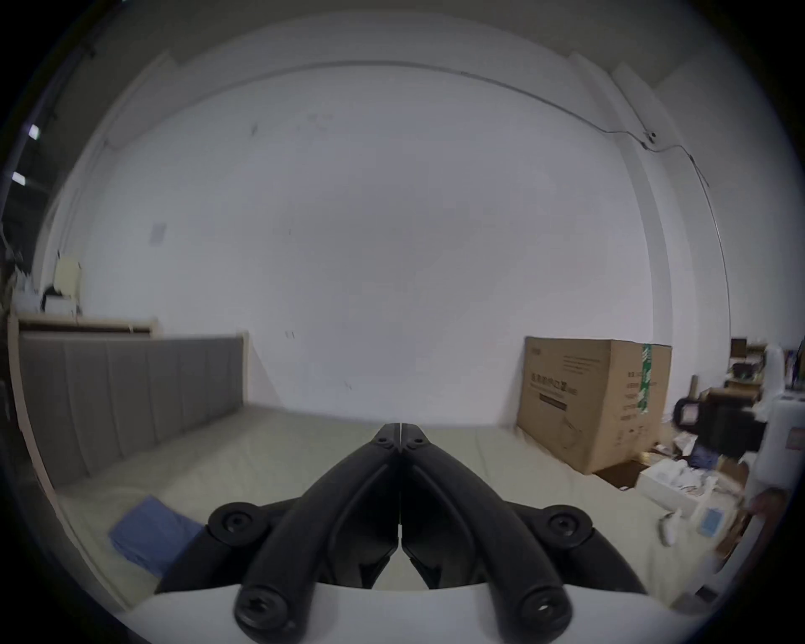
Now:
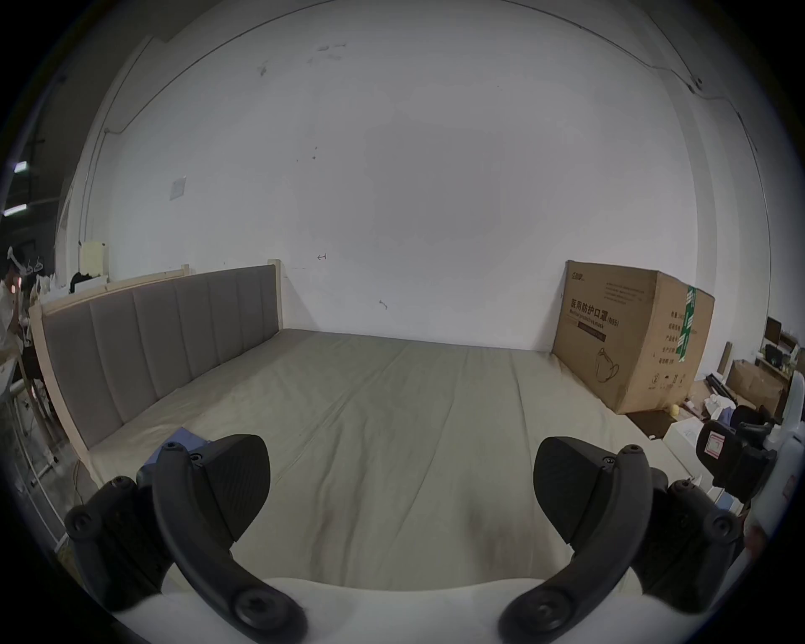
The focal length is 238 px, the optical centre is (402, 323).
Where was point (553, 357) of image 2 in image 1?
[518, 430]
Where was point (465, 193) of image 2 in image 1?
[430, 278]
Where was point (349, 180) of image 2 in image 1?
[321, 261]
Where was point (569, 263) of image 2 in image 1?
[527, 339]
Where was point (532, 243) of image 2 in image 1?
[492, 324]
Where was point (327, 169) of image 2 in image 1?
[301, 246]
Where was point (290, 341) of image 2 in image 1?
[255, 418]
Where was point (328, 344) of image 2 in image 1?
[294, 422]
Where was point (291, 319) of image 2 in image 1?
[255, 394]
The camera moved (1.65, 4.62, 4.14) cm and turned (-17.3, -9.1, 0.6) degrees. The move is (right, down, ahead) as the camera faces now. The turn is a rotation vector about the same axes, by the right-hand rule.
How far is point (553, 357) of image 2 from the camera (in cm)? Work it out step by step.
Match in image 1: (518, 430)
Lens distortion: too large to triangulate
Depth ≈ 104.1 cm
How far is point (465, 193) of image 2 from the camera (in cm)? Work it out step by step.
Match in image 1: (430, 278)
Lens distortion: too large to triangulate
Depth ≈ 98.6 cm
